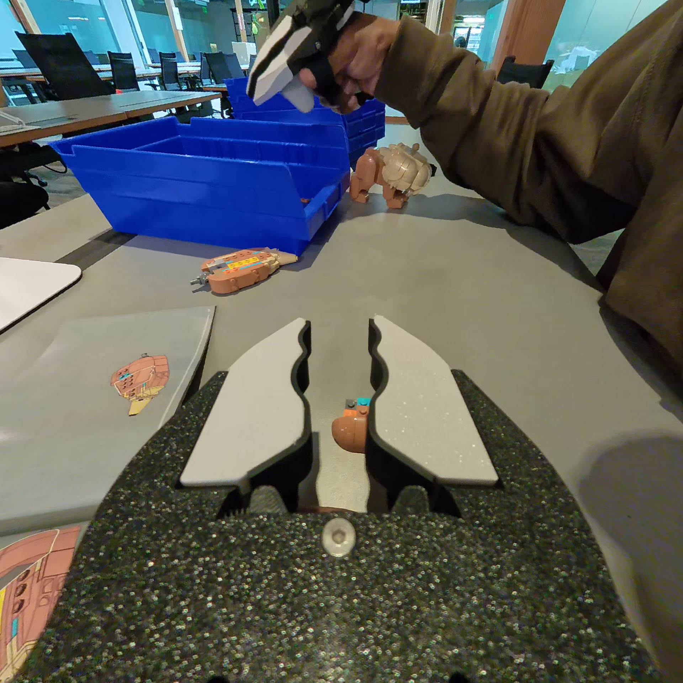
the grey worktop at pixel (x=462, y=295) camera distance = 29.6 cm.
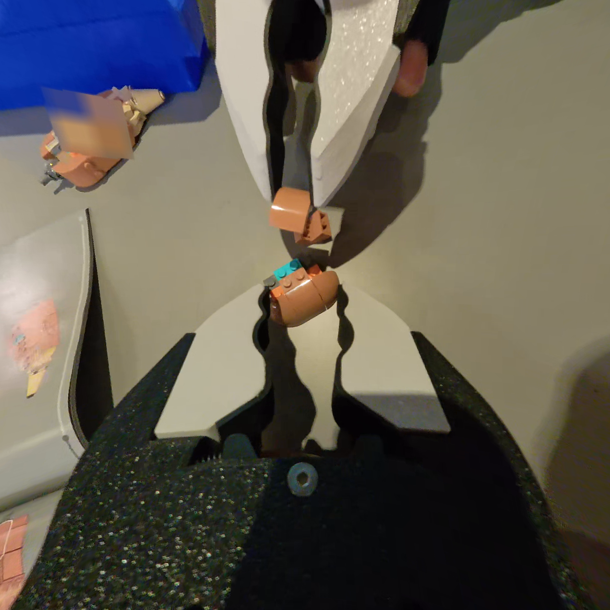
the small rounded brown lego assembly at pixel (x=305, y=298) camera distance = 13.7 cm.
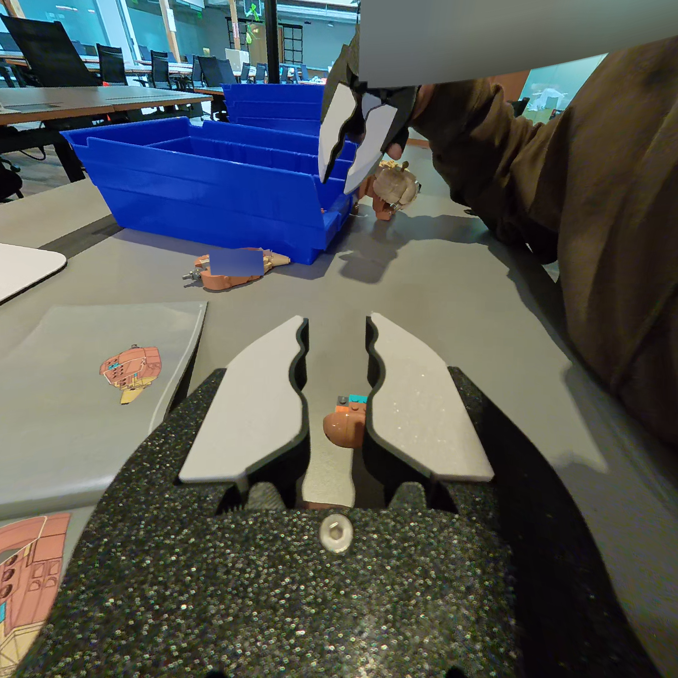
the tan round model at pixel (x=396, y=187) camera distance = 43.3 cm.
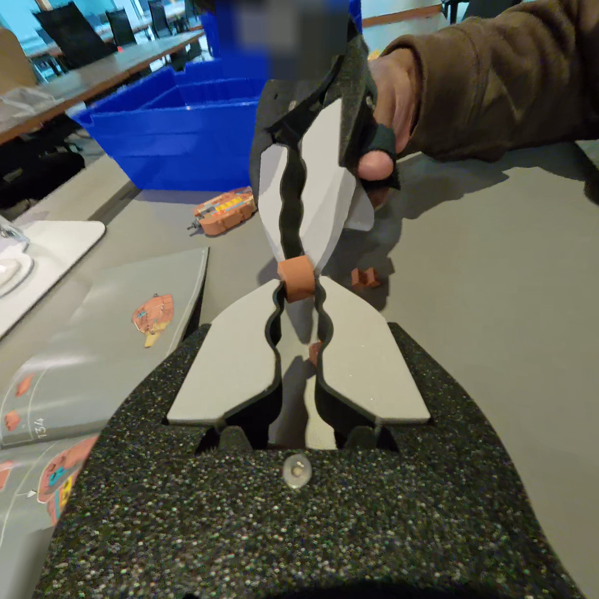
the surface at (x=347, y=189) camera distance = 13.2 cm.
